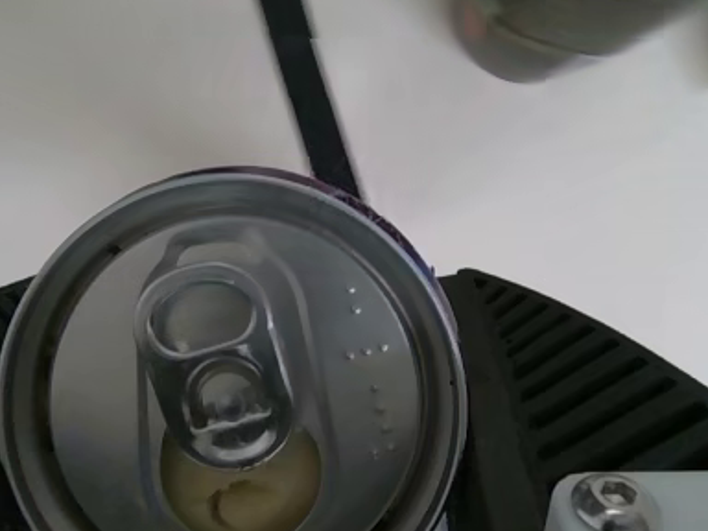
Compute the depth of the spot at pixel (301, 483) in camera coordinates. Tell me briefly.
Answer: The depth is 0.085 m.
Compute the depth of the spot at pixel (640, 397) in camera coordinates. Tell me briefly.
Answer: The depth is 0.086 m.
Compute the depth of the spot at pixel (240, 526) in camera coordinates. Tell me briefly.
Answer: The depth is 0.084 m.
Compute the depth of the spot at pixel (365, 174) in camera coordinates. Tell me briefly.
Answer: The depth is 0.303 m.
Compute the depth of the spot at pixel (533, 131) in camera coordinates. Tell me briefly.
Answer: The depth is 0.309 m.
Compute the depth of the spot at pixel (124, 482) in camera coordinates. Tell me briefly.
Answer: The depth is 0.083 m.
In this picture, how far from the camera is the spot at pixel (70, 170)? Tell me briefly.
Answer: Looks like 0.293 m.
